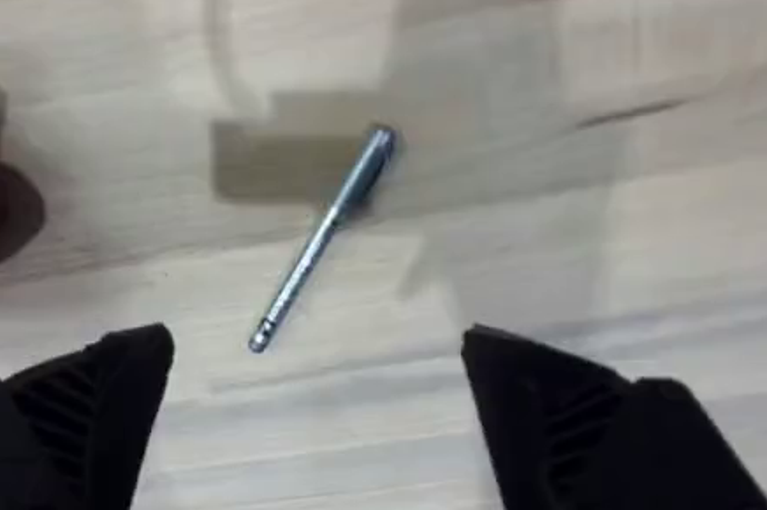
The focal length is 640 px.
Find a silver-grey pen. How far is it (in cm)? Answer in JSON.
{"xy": [321, 240], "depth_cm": 32.9}
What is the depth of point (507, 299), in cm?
34.8
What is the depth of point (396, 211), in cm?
32.6
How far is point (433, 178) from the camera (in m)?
0.317
